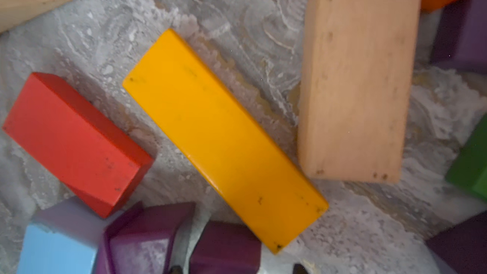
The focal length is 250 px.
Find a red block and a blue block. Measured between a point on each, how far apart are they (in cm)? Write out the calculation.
Red block: pixel (55, 123), depth ~ 10.7 cm
Blue block: pixel (65, 229), depth ~ 9.8 cm
Gap in the image plane ~ 4.0 cm
Depth gap = 10.7 - 9.8 = 0.9 cm
Total distance = sqrt(gap in the image plane**2 + depth gap**2) = sqrt(4.0**2 + 0.9**2) = 4.1 cm
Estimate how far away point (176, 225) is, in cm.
9.6
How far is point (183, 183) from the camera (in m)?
0.118
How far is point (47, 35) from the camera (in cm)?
11.9
